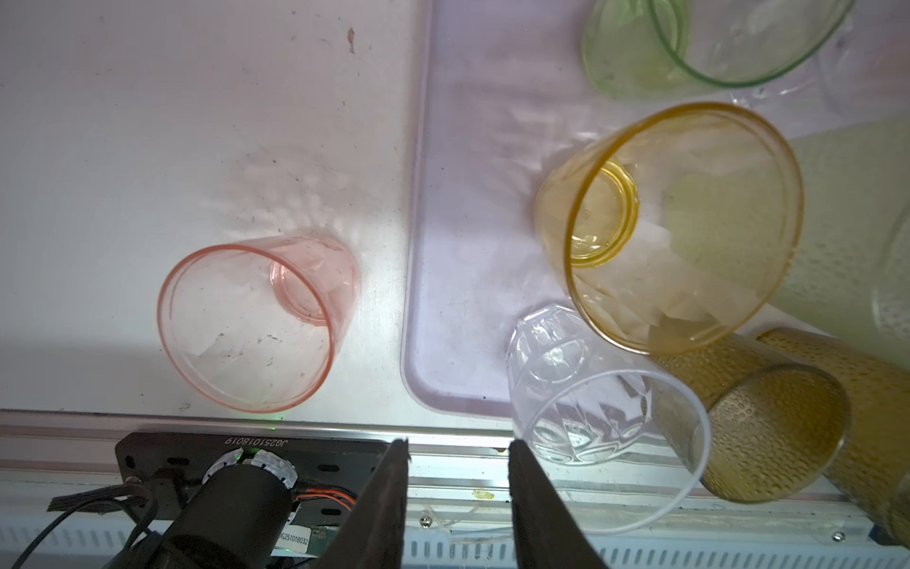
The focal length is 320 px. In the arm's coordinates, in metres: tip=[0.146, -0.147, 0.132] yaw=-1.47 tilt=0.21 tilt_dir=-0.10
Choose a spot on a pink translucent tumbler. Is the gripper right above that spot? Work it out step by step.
Pink translucent tumbler: at (257, 301)
Where the gripper would land: (448, 312)
Error right in the image ≈ -0.126 m
Error up in the image ≈ 0.008 m
Image right, in the arm's axes = (cos(yaw), sin(yaw)) = (cos(-1.47), sin(-1.47)) = (0.101, -0.995)
Image up, in the arm's axes = (-sin(yaw), cos(yaw)) = (0.995, 0.101)
Move = error right * image right + error up * image up = -0.126 * (0.101, -0.995) + 0.008 * (0.995, 0.101) = (-0.005, 0.126) m
Target = tip + move = (0.146, -0.147) + (-0.005, 0.126) = (0.141, -0.021) m
Length of the move = sqrt((-0.005)^2 + 0.126^2) = 0.126 m
Lined up (within 0.02 m)? 0.126 >= 0.02, so no
